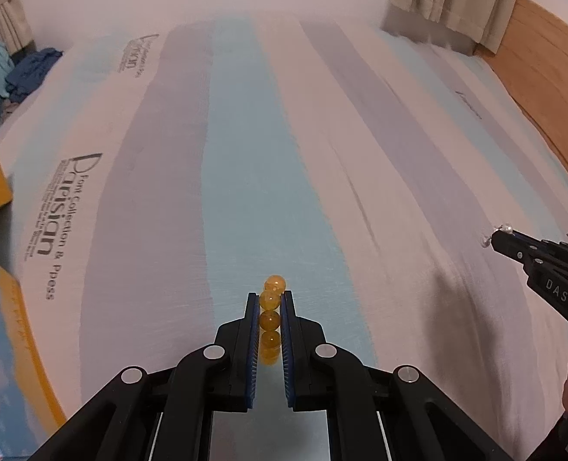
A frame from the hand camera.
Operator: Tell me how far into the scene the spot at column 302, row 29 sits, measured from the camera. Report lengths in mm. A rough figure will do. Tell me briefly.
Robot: Looks like 691 mm.
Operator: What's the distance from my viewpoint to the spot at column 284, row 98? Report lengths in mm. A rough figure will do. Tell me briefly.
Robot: It's roughly 471 mm from the lens.
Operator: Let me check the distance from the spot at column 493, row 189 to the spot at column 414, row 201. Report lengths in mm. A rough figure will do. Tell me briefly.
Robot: roughly 241 mm
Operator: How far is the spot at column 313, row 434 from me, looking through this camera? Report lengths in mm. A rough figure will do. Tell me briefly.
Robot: Around 181 mm.
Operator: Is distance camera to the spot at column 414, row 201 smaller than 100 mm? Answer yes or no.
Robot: No
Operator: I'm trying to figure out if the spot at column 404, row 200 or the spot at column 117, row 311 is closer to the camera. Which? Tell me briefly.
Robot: The spot at column 117, row 311 is nearer.
